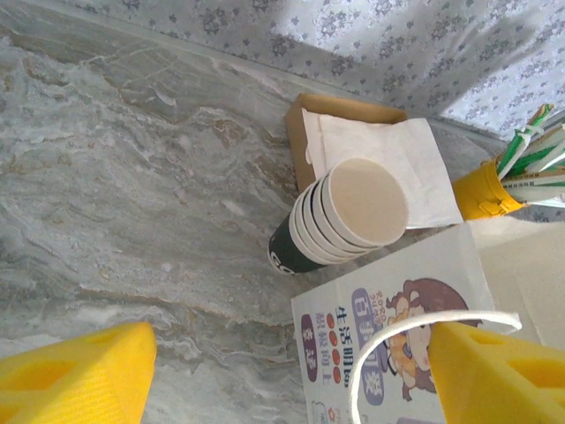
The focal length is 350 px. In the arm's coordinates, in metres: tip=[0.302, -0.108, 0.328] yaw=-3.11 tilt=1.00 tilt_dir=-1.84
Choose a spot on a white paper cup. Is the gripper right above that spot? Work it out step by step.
White paper cup: pixel (364, 199)
Spot straight below the gripper: (160, 381)
Gap right in the image ≈ 0.153 m
Gap up in the image ≈ 0.164 m
Image right, in the arm's axes = (cos(yaw), sin(yaw)) = (cos(-3.11), sin(-3.11)) = (-1.000, -0.032)
Image up, in the arm's axes = (-sin(yaw), cos(yaw)) = (0.032, -1.000)
Move = gap right × image right + gap up × image up = 0.153 × (-1.000, -0.032) + 0.164 × (0.032, -1.000) = (-0.148, -0.169) m
New position = tip + move = (0.302, -0.108) + (-0.148, -0.169) = (0.154, -0.277) m
Length of the move = √((-0.148)² + (-0.169)²) = 0.225 m
Lined up (within 0.02 m)? 0.225 ≥ 0.02, so no
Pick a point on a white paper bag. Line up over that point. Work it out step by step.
White paper bag: pixel (434, 276)
Spot straight below the gripper: (160, 381)
Gap right in the image ≈ 0.140 m
Gap up in the image ≈ 0.059 m
Image right, in the arm's axes = (cos(yaw), sin(yaw)) = (cos(-3.11), sin(-3.11)) = (-1.000, -0.032)
Image up, in the arm's axes = (-sin(yaw), cos(yaw)) = (0.032, -1.000)
Move = gap right × image right + gap up × image up = 0.140 × (-1.000, -0.032) + 0.059 × (0.032, -1.000) = (-0.138, -0.063) m
New position = tip + move = (0.302, -0.108) + (-0.138, -0.063) = (0.164, -0.171) m
Length of the move = √((-0.138)² + (-0.063)²) = 0.152 m
Lined up to begin with (within 0.02 m)? 0.152 ≥ 0.02, so no
